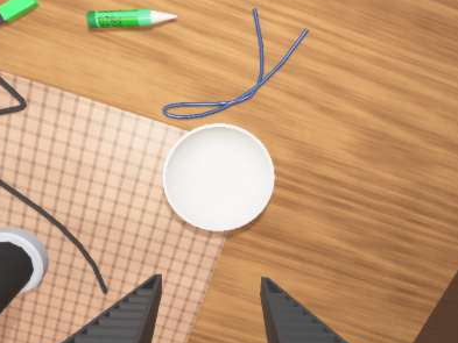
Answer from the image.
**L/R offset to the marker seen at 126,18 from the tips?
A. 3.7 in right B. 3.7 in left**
B.

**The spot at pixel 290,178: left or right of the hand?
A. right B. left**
A.

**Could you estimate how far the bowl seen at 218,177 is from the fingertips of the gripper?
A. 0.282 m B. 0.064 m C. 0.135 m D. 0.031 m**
A.

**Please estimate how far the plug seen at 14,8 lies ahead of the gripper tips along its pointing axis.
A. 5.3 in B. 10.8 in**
B.

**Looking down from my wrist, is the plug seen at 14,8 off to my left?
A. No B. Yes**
B.

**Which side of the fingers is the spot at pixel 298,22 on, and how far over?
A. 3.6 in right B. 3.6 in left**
A.

